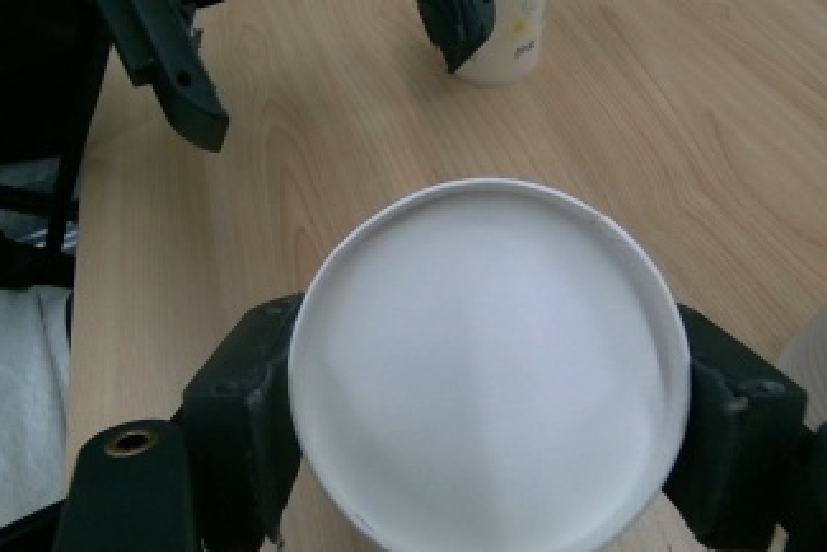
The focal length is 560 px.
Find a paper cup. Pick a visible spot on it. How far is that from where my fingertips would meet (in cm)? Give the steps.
Where the fingertips would meet: pixel (464, 337), depth ~ 11.2 cm
Paper cup: pixel (487, 362), depth ~ 7.8 cm
Forward = object depth - fingertip depth = 7.8 - 11.2 = -3.4 cm
Right of the fingertips ~ 0.1 cm
Down from the fingertips ~ 0.2 cm
Total distance = sqrt(forward**2 + right**2 + down**2) = sqrt((-3.4)**2 + 0.1**2 + 0.2**2) = 3.4 cm
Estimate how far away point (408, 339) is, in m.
0.079
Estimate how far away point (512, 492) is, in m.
0.076
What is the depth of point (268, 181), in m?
0.315
